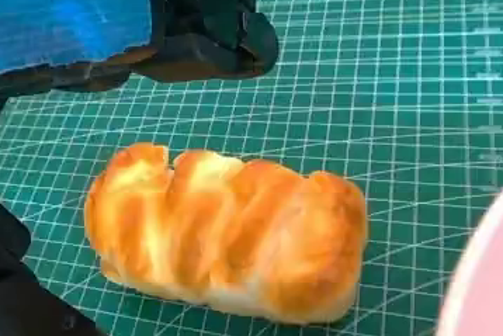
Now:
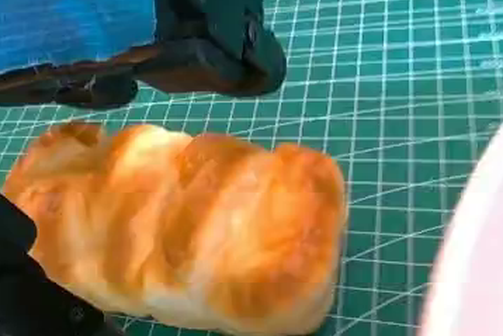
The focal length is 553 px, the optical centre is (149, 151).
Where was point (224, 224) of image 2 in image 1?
[275, 240]
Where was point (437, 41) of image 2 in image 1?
[441, 78]
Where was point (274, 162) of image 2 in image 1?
[313, 191]
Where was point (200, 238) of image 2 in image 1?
[257, 250]
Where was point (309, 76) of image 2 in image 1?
[333, 103]
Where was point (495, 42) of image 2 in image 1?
[489, 82]
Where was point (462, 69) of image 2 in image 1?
[461, 105]
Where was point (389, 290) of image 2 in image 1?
[397, 288]
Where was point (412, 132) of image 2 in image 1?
[418, 158]
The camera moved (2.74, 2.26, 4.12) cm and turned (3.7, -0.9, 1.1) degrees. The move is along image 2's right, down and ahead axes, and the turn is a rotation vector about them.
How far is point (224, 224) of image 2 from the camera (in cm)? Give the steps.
In image 1: (275, 240)
Lens distortion: small
Without the rotation = (275, 240) rotated by (-3.7, 0.9, -1.1) degrees = (288, 275)
Parallax in x = 288 − 224 = 64 px
Pixels from centre = 288 − 149 = 139 px
Depth = (focal length × move right − pixels from centre × move ahead) ÷ parallax = (553 × 2.74 − 139 × 4.12) ÷ 64 = (1515.22 − 572.68) ÷ 64 = 942.54 ÷ 64 = 14.7 cm
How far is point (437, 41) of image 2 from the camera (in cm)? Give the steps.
In image 1: (441, 78)
Lens distortion: small
Without the rotation = (441, 78) rotated by (-3.7, 0.9, -1.1) degrees = (449, 108)
Parallax in y = 108 − 41 = 67 px
Pixels from centre = 108 − 151 = -43 px
Depth = (focal length × move down − pixels from centre × move ahead) ÷ parallax = (553 × 2.26 − (-43) × 4.12) ÷ 67 = (1249.78 − (-177.16)) ÷ 67 = 1426.94 ÷ 67 = 21.3 cm
